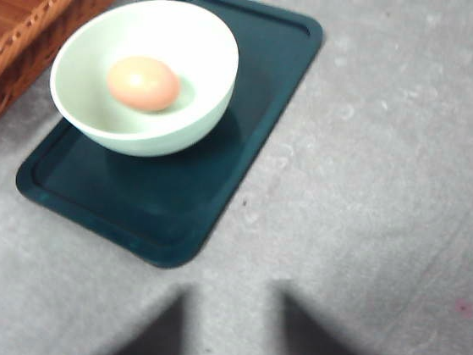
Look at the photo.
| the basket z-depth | 0.30 m |
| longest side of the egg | 0.06 m |
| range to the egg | 0.28 m |
